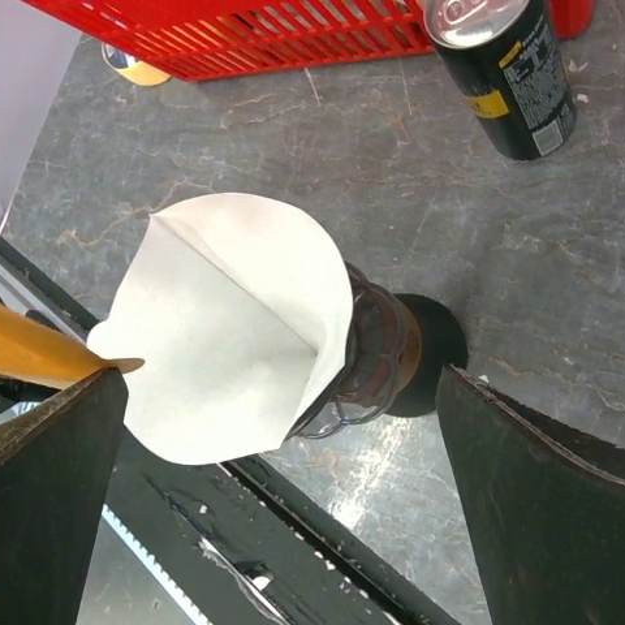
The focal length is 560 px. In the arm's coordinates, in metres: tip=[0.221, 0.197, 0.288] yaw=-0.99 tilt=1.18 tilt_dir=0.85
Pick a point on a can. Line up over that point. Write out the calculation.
Can: at (494, 38)
Going straight down, the gripper lands at: (501, 411)
Error right in the picture ≈ 0.043 m
Error up in the picture ≈ 0.171 m
Picture right, in the arm's axes = (cos(yaw), sin(yaw)) = (cos(-0.99), sin(-0.99)) = (0.549, -0.836)
Picture up, in the arm's axes = (-sin(yaw), cos(yaw)) = (0.836, 0.549)
Move = error right · picture right + error up · picture up = 0.043 · (0.549, -0.836) + 0.171 · (0.836, 0.549) = (0.167, 0.058) m
Target = tip + move = (0.221, 0.197) + (0.167, 0.058) = (0.388, 0.255) m
Length of the move = √(0.167² + 0.058²) = 0.177 m
Lined up to begin with (within 0.02 m)? 0.177 ≥ 0.02, so no
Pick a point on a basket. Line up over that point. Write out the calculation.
Basket: at (206, 39)
Going straight down, the gripper lands at: (501, 411)
Error right in the picture ≈ -0.191 m
Error up in the picture ≈ 0.312 m
Picture right, in the arm's axes = (cos(yaw), sin(yaw)) = (cos(-0.99), sin(-0.99)) = (0.549, -0.836)
Picture up, in the arm's axes = (-sin(yaw), cos(yaw)) = (0.836, 0.549)
Move = error right · picture right + error up · picture up = -0.191 · (0.549, -0.836) + 0.312 · (0.836, 0.549) = (0.156, 0.331) m
Target = tip + move = (0.221, 0.197) + (0.156, 0.331) = (0.377, 0.528) m
Length of the move = √(0.156² + 0.331²) = 0.366 m
Lined up to begin with (within 0.02 m)? 0.366 ≥ 0.02, so no
